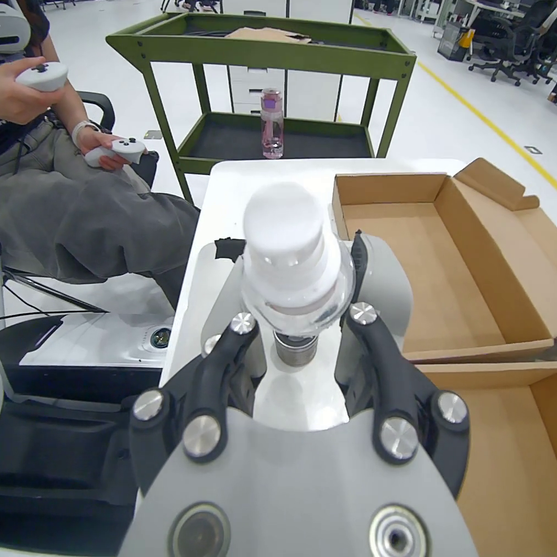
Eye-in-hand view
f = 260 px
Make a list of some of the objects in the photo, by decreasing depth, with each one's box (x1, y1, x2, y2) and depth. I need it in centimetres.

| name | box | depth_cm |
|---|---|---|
| pink water bottle | [261, 89, 284, 159] | 81.9 |
| green utility cart | [107, 14, 416, 201] | 59.4 |
| metal cylinder | [274, 332, 318, 367] | 27.9 |

